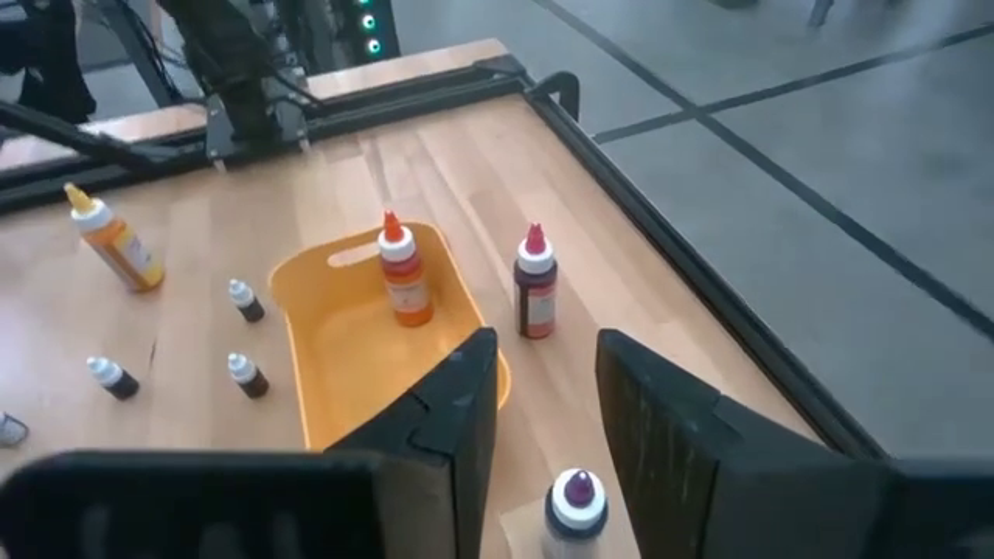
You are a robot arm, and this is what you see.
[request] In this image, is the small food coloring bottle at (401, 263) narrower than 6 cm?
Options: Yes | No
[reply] Yes
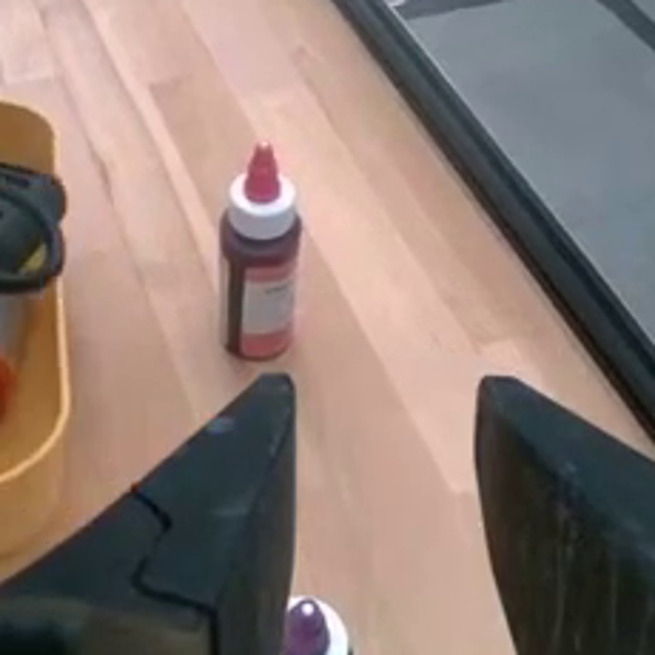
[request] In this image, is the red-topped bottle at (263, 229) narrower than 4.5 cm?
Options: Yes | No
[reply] Yes
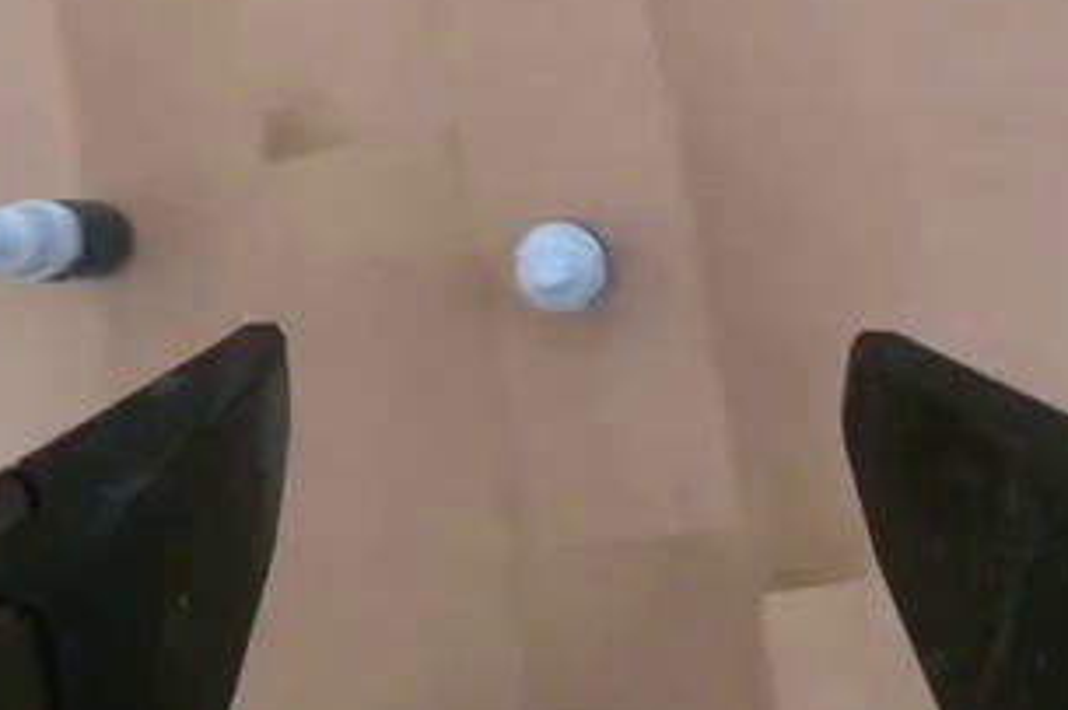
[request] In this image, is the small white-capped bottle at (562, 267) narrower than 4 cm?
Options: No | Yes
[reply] Yes
